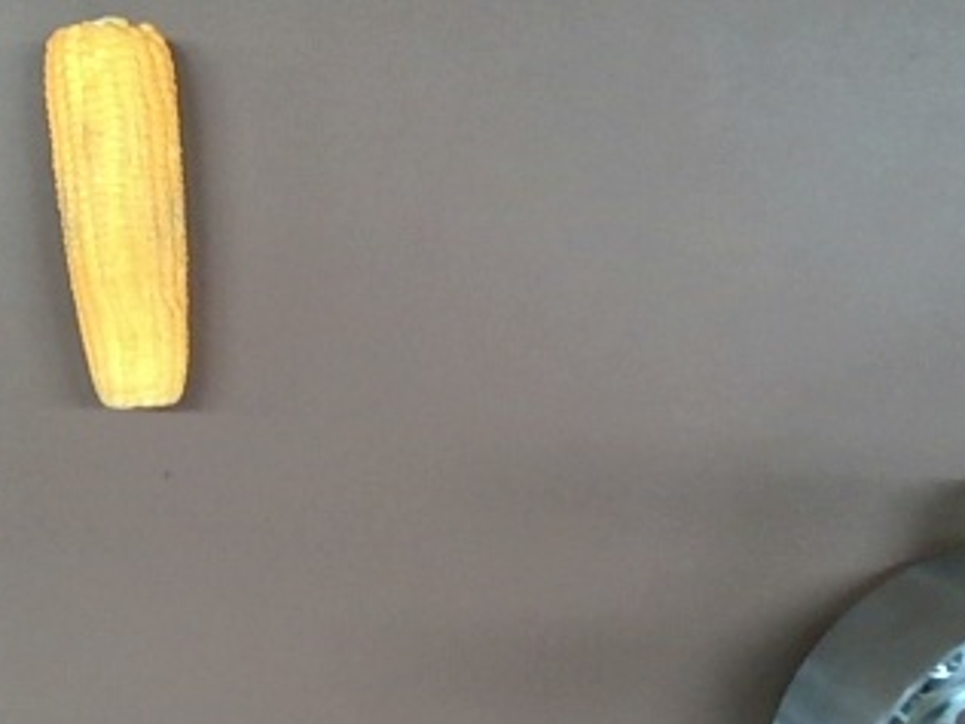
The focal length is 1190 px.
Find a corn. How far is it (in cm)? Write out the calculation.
Location: (108, 68)
Edge pixels: (105, 19), (135, 406)
Apparent span = sqrt((135 - 105)**2 + (406 - 19)**2) = 388 px
Actual span ~ 15.2 cm
Depth = focal length * actual span / apparent span = 1190 * 15.2 / 388 = 46.6 cm
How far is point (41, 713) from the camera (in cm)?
56.4
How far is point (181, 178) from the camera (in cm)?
48.3
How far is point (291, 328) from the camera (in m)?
0.527
